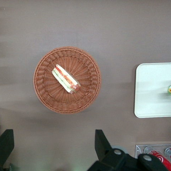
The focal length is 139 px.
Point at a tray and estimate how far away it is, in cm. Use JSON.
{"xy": [153, 89], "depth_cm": 63.5}
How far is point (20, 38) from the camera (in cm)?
59.1
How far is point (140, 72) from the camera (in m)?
0.620
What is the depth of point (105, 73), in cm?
62.4
